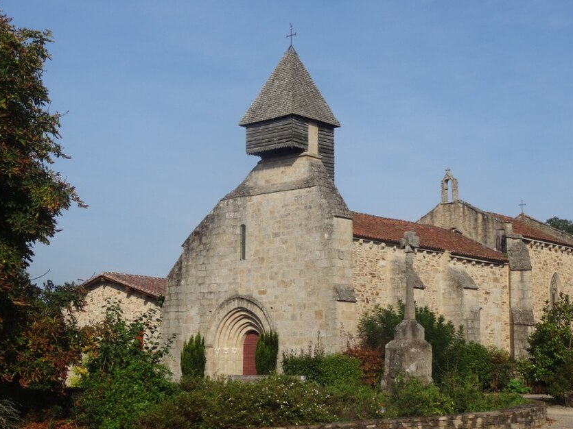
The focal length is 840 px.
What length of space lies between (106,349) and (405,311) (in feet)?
25.3

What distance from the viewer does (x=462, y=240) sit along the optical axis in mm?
34774

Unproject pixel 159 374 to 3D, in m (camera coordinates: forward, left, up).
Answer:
(16.23, 2.44, -3.08)

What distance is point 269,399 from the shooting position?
1502cm

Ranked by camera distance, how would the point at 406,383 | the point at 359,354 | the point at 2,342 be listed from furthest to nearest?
the point at 359,354, the point at 406,383, the point at 2,342

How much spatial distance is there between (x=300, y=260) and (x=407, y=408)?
38.9 feet

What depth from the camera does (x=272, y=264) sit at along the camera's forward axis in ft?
93.7

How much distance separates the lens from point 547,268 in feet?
119

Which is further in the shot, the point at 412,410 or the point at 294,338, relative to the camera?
the point at 294,338

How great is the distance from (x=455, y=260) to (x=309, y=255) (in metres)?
7.04

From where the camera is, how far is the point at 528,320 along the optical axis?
3319 cm

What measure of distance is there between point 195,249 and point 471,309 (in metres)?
10.3

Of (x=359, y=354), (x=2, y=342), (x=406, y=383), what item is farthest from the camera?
(x=359, y=354)

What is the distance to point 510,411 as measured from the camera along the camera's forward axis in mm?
16281

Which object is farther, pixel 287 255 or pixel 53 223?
pixel 287 255

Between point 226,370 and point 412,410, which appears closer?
point 412,410

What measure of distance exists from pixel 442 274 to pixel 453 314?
1538 mm

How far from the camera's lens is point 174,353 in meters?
30.2

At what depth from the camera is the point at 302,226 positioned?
91.8 feet

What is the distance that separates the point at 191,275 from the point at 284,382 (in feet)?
49.7

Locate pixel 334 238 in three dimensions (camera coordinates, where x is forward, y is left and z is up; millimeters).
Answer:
(26952, -1543, -760)

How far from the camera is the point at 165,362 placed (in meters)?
29.7

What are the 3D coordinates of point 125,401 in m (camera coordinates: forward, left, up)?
(15.08, 2.87, -3.33)
